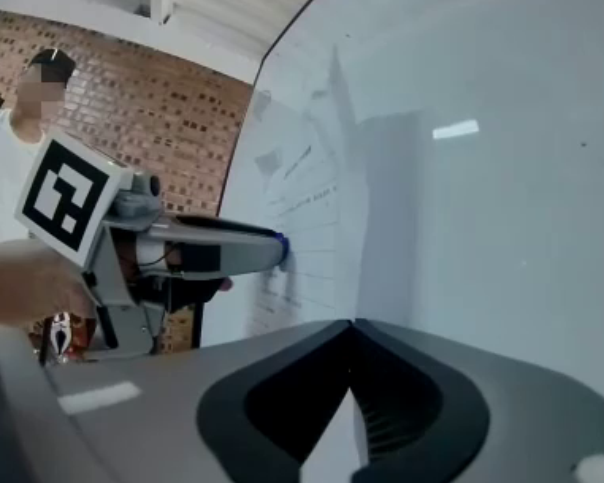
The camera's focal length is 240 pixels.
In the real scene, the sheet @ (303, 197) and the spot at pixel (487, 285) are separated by 159 millimetres, point to point.
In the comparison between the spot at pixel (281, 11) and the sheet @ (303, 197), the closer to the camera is the sheet @ (303, 197).
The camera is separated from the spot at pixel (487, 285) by 74 millimetres.
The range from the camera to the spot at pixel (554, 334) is 51 millimetres.
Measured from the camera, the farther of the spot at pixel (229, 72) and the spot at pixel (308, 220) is the spot at pixel (229, 72).
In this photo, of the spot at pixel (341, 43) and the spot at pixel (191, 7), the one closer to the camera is the spot at pixel (341, 43).
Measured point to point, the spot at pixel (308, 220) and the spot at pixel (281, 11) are 1978 millimetres apart.
